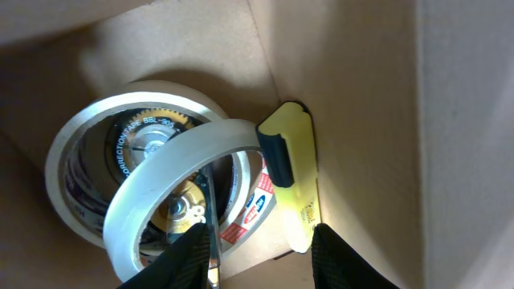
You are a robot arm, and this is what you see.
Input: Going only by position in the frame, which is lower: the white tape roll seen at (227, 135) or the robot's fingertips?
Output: the robot's fingertips
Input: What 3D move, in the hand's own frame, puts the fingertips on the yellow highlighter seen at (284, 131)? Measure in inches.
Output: 0.4 in to the right, then 1.2 in up, then 1.0 in forward
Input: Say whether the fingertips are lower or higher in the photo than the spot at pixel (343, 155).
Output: lower
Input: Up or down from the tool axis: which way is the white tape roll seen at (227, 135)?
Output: up
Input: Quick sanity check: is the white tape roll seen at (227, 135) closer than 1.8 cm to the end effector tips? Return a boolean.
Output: false
